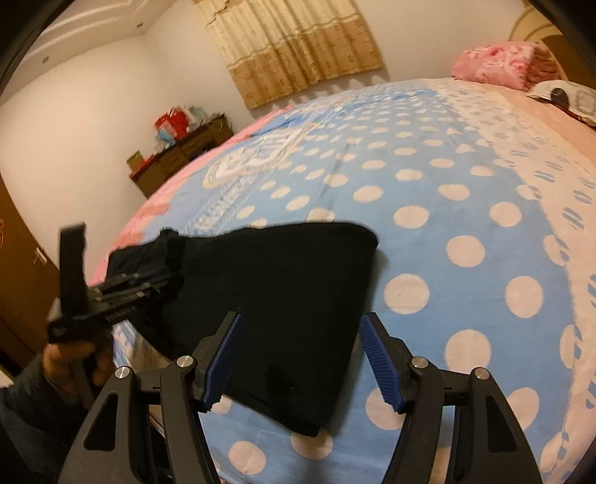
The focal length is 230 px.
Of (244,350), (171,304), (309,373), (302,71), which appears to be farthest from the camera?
(302,71)

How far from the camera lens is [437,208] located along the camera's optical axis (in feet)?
0.56

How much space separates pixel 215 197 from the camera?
42.6 cm

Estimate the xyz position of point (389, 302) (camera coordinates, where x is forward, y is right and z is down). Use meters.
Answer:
(0.143, 0.059, 0.031)

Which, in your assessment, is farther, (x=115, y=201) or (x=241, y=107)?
(x=241, y=107)

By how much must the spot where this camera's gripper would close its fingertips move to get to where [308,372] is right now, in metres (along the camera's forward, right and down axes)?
(-0.007, 0.003, 0.032)

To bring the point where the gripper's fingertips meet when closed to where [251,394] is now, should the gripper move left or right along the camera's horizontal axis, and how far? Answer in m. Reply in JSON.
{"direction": "left", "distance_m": 0.034}

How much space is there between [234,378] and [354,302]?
99mm

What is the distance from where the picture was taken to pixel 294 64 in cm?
158.9

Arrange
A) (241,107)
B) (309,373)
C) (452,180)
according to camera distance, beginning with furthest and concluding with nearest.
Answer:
(241,107)
(452,180)
(309,373)

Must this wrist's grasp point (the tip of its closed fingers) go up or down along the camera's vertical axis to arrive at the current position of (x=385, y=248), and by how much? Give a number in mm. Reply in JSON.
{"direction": "up", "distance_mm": 42}

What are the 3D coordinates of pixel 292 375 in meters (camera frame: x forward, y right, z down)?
(0.125, -0.005, 0.072)

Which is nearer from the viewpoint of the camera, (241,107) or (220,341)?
(220,341)

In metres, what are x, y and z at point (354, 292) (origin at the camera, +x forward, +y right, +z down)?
(0.141, 0.034, 0.023)

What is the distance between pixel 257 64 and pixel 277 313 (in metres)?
2.51

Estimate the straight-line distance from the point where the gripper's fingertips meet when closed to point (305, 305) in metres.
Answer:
0.02

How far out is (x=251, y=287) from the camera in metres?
0.17

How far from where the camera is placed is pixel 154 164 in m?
1.60

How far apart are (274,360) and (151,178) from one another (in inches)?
89.10

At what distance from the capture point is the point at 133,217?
0.61 m

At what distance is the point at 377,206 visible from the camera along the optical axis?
202 millimetres

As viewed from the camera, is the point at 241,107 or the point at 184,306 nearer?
the point at 184,306

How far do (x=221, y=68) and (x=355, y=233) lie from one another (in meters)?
2.79

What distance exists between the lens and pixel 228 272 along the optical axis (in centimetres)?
19.7

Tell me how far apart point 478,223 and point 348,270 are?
116 mm

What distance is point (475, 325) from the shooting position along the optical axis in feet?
0.34

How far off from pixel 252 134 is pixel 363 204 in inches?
32.24
